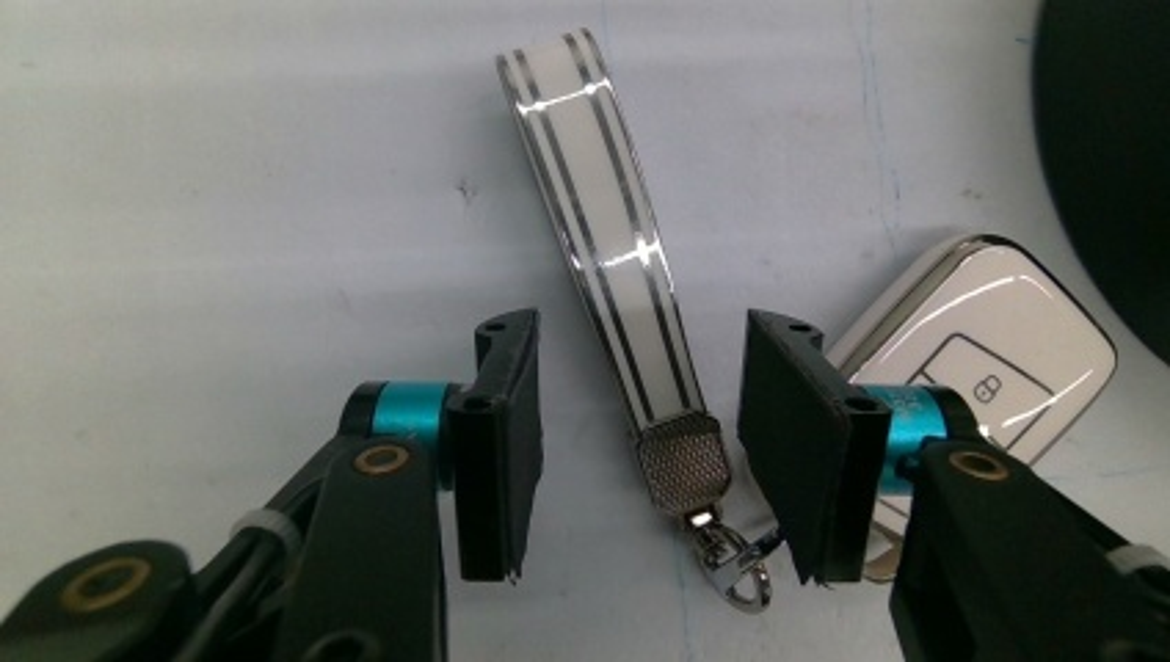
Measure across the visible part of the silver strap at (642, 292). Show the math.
Actual span ≈ 1.6 cm
Edge pixels: (589, 311), (672, 282)
Apparent span = √((672 - 589)² + (311 - 282)²) = 88 px
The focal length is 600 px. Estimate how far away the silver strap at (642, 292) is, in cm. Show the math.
Distance from the camera = focal length · actual span / apparent span = 600 · 1.6 / 88 = 10.9 cm
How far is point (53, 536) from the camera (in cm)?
11.4
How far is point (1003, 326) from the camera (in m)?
0.108
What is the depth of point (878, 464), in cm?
6.9
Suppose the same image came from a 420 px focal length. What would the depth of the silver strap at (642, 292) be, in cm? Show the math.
Distance from the camera = focal length · actual span / apparent span = 420 · 1.6 / 88 = 7.6 cm
